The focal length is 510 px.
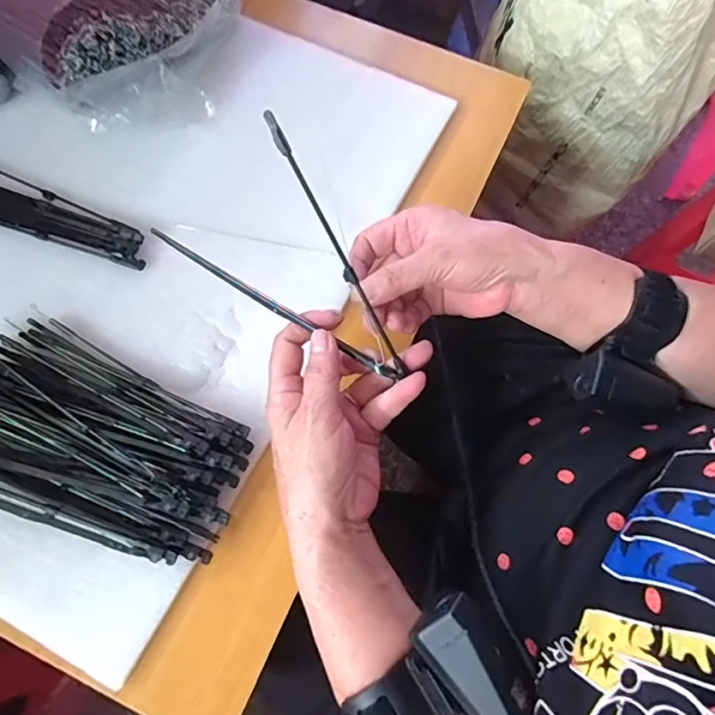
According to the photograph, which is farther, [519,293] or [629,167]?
[629,167]

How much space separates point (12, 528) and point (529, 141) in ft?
2.241

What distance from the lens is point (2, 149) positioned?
0.450m

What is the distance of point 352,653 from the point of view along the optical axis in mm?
278

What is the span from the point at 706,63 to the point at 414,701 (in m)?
0.621

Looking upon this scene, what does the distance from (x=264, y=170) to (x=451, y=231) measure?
20.7 centimetres

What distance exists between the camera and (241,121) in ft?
1.570

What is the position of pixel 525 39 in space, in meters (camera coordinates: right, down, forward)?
(0.203, -0.383, 0.610)

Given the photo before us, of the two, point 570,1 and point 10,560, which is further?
point 570,1

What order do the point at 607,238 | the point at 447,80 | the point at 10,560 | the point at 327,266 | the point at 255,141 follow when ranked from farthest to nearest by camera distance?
the point at 607,238 > the point at 447,80 > the point at 255,141 > the point at 327,266 > the point at 10,560

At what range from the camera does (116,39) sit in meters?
0.425

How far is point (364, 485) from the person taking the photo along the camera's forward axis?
324 mm

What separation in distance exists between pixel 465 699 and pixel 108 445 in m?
0.266

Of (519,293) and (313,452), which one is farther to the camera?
(519,293)

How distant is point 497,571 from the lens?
0.346 m

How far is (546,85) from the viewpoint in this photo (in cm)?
61.2

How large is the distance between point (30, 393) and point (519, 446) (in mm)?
365

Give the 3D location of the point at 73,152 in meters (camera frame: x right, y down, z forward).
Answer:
(-0.252, -0.182, 0.448)

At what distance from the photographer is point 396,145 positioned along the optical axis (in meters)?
0.491

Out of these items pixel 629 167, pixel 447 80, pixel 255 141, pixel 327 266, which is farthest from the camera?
pixel 629 167

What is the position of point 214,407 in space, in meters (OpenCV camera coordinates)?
(-0.107, 0.037, 0.378)

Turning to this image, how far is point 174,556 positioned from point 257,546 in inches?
2.15

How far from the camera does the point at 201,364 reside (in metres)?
0.392
